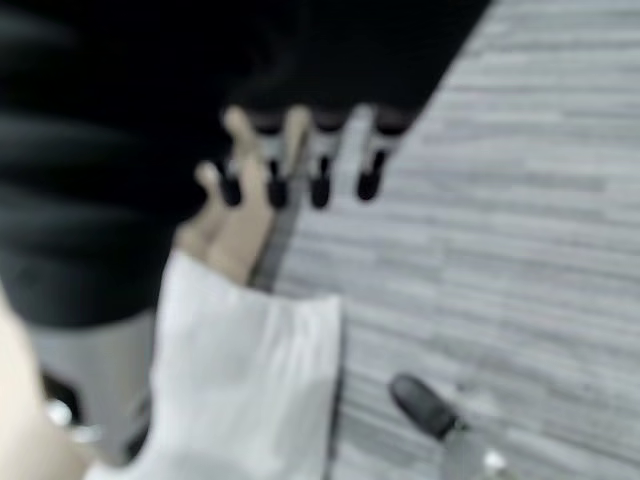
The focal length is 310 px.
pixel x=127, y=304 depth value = 2.6 in
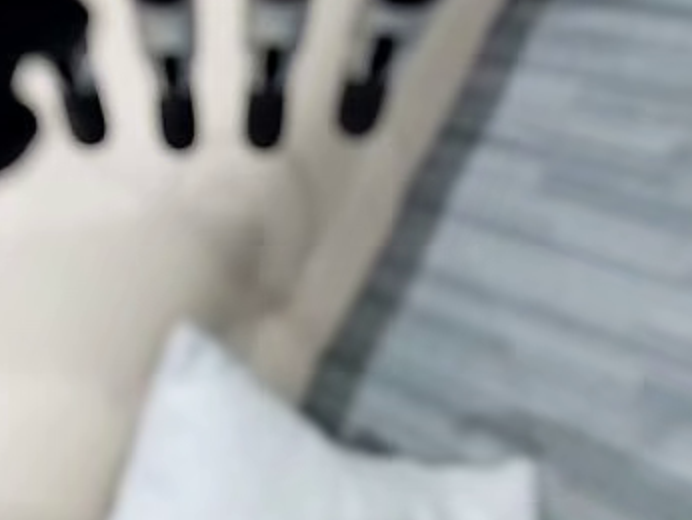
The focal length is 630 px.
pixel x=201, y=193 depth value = 15.4 in
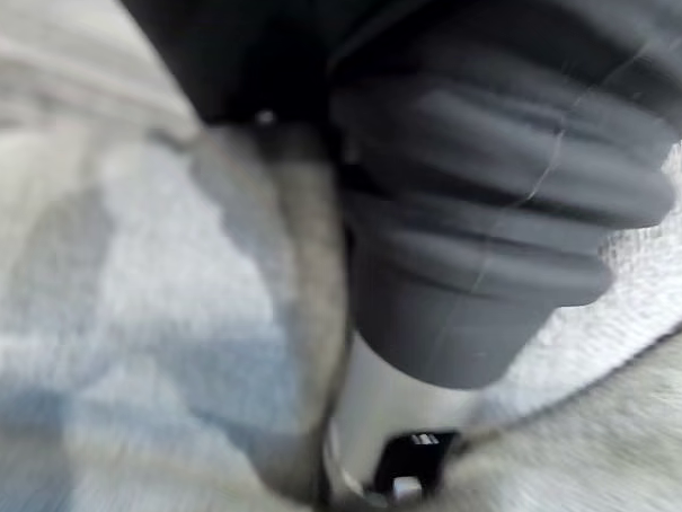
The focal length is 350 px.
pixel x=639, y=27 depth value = 2.8 in
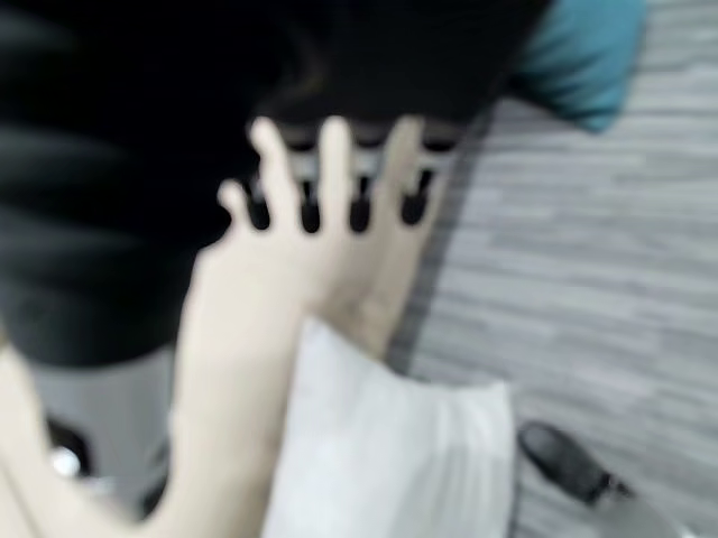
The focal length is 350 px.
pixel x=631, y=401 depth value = 21.5 in
